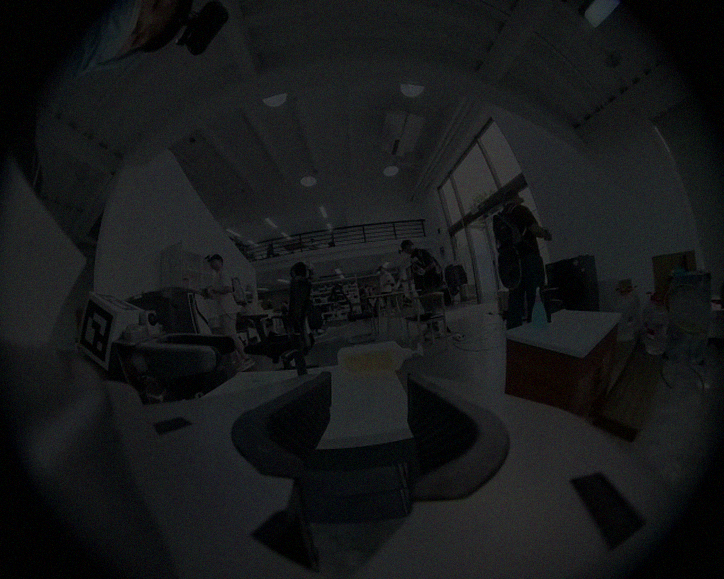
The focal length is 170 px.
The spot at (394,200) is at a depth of 6.62 m.
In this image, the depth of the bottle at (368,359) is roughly 0.57 m.
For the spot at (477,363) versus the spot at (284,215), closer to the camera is the spot at (477,363).
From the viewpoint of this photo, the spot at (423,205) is 6.48 m away.
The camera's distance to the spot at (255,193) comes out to 5.53 m.
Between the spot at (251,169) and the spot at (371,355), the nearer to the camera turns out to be the spot at (371,355).
